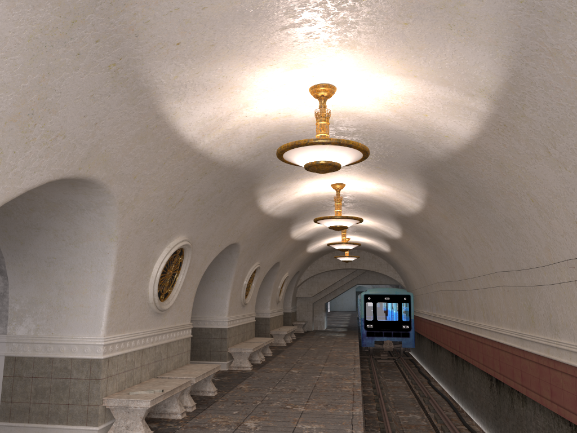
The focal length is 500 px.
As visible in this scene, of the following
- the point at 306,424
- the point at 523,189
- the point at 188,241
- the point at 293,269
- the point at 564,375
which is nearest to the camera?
the point at 523,189

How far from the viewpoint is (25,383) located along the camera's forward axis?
20.1 feet

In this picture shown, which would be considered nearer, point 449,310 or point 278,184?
point 278,184

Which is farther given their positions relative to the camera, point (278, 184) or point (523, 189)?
point (278, 184)

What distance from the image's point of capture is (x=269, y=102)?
5.70 metres

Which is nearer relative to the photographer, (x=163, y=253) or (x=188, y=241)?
(x=163, y=253)

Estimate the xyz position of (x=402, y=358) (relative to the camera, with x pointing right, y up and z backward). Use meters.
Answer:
(4.79, -6.00, -21.07)

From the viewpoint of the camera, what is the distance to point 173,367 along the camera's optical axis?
8408 millimetres

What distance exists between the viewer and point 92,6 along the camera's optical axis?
10.8 feet

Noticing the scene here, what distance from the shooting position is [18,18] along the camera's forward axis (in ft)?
9.99

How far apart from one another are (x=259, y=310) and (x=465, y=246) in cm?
984

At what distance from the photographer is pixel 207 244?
9.04m

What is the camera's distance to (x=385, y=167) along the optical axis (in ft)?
27.6

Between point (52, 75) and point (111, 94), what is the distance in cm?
65

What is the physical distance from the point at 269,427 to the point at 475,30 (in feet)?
17.8

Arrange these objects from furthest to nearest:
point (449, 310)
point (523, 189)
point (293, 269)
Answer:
point (293, 269) → point (449, 310) → point (523, 189)

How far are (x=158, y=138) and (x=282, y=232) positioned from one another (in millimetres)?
8390

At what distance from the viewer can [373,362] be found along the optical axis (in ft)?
69.1

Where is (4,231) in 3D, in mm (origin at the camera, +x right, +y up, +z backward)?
(-3420, -180, -6024)

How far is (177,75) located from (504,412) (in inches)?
323

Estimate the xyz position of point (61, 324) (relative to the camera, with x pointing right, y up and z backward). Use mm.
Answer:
(-2819, -1338, -6196)

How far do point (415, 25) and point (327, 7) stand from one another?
2.38 ft

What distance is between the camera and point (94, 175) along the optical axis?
4.86m
